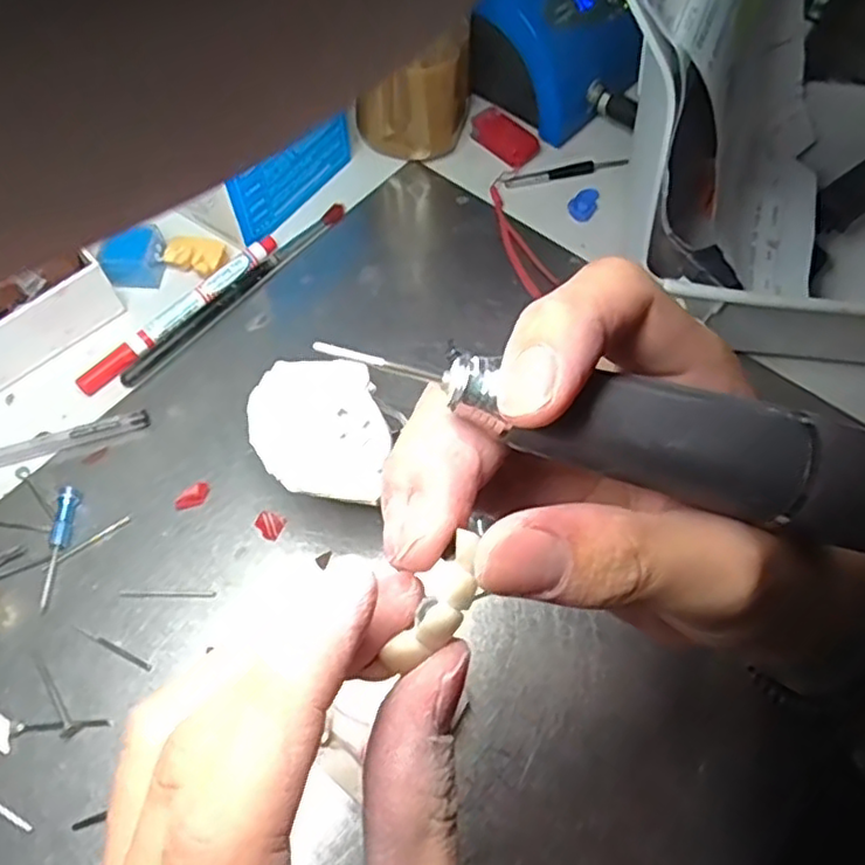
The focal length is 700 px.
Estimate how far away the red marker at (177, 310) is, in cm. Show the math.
Opposite edges: (81, 391), (273, 238)
Physical span across the view: about 13.8 cm
Span in the image = sqrt((273 - 81)^2 + (391 - 238)^2) = 246 px
Distance from the camera = focal length * physical span / span in the image = 700 * 13.8 / 246 = 39.3 cm
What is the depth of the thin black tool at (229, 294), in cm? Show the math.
Opposite edges: (122, 385), (341, 205)
Physical span across the view: about 16.3 cm
Span in the image = sqrt((341 - 122)^2 + (385 - 205)^2) = 283 px
Distance from the camera = focal length * physical span / span in the image = 700 * 16.3 / 283 = 40.3 cm
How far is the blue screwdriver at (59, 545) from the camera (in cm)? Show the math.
Opposite edges: (72, 486), (41, 610)
Physical span across the view: about 6.0 cm
Span in the image = sqrt((72 - 41)^2 + (610 - 486)^2) = 128 px
Distance from the camera = focal length * physical span / span in the image = 700 * 6.0 / 128 = 32.8 cm
